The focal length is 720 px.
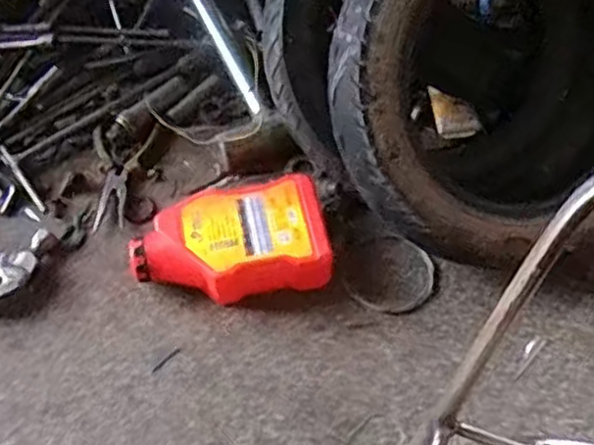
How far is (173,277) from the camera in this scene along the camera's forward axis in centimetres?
77.3

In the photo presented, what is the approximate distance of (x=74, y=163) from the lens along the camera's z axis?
90.9cm

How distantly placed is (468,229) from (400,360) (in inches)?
5.88

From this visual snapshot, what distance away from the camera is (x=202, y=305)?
799 mm

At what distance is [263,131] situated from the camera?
34.94 inches

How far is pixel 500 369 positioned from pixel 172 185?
1.425ft

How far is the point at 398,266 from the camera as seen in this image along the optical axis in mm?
824

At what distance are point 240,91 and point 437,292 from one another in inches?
14.00

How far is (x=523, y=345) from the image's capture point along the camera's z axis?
2.518 ft

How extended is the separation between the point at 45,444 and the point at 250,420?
8.26 inches

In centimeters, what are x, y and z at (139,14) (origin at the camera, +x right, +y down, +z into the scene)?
(-22.8, -30.1, 104.3)

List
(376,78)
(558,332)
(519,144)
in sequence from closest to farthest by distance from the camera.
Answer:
(376,78), (558,332), (519,144)

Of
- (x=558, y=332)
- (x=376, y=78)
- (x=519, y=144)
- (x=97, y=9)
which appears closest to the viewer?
(x=376, y=78)

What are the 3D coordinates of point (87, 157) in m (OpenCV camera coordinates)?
(-0.267, -0.083, 0.908)

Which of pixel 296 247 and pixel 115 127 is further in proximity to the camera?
pixel 115 127

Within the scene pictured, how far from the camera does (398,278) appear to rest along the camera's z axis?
0.814 metres

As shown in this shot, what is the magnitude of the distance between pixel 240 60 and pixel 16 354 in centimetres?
48.5

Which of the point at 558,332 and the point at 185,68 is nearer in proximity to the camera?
the point at 558,332

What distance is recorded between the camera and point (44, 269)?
0.808 m

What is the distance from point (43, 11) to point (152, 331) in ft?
1.669

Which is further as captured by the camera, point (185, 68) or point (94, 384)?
point (185, 68)

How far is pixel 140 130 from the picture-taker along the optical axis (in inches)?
36.19

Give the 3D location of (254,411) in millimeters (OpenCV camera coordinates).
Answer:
(-43, 191, 728)
